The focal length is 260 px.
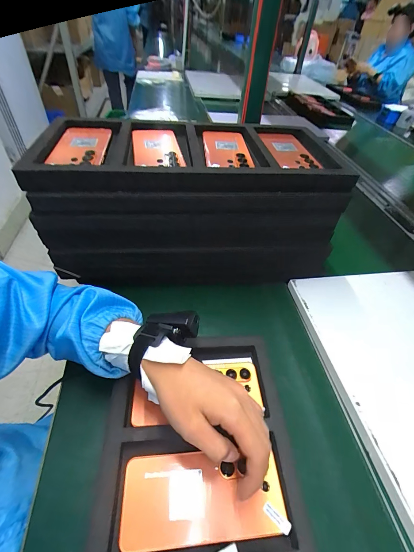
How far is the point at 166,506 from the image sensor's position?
277 mm

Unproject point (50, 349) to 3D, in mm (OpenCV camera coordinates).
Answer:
(-216, 101, 364)

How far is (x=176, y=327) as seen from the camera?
34.0cm

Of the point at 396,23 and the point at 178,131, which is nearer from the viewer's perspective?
the point at 178,131

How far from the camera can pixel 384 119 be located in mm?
1433

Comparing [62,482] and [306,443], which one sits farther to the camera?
[306,443]

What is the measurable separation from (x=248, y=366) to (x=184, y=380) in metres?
0.147

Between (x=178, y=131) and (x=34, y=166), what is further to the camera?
(x=178, y=131)

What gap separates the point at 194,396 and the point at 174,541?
0.147 m

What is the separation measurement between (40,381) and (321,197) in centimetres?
124.8

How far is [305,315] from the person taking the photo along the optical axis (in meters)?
0.467

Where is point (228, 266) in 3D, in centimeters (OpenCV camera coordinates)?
(4.1, -1.9, 49.1)

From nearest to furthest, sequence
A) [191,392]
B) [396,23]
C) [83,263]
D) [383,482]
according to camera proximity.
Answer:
[191,392], [383,482], [83,263], [396,23]

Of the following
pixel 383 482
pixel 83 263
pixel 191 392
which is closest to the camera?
pixel 191 392

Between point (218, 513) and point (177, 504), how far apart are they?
4.4cm

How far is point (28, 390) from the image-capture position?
106.1cm

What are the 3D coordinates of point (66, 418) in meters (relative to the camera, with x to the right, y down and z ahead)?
(-0.187, 0.188, 0.349)

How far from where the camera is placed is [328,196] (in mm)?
413

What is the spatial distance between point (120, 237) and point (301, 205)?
0.296 m

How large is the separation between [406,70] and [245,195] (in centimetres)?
213.9

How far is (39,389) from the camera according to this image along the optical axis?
1069 mm

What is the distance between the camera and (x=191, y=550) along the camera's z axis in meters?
0.254

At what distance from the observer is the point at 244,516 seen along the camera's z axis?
0.901 ft
